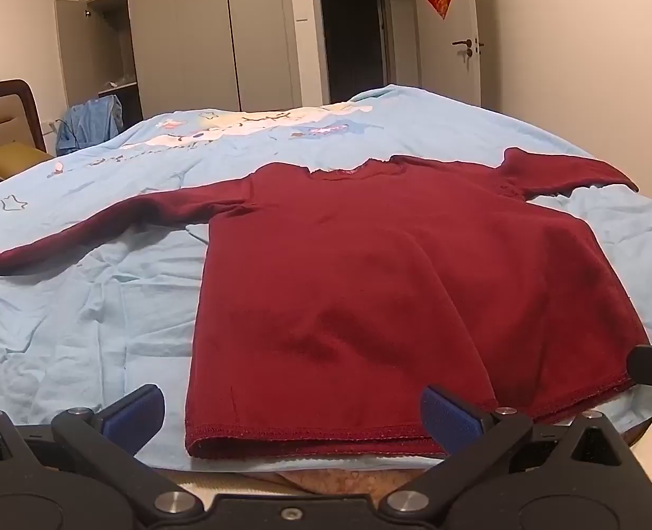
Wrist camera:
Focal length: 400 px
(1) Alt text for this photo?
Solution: A dark red long-sleeved top lies spread out in front of black gripper jaws with blue pads.
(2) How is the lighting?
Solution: Warm, fairly dim indoor light
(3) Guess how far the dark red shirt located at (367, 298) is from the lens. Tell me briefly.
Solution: 30.0 centimeters or so.
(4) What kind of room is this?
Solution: A bedroom
